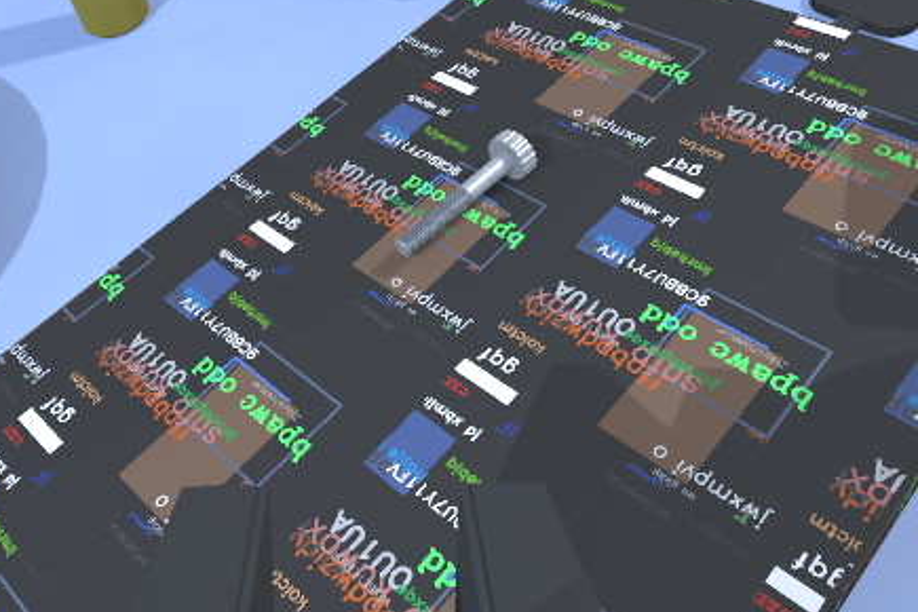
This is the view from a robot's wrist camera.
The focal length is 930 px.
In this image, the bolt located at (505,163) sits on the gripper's right.
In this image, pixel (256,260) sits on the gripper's left.
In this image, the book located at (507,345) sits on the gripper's right.
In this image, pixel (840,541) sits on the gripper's right.
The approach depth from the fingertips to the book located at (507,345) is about 7.5 cm.
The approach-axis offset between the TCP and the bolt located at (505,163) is 10.5 cm.
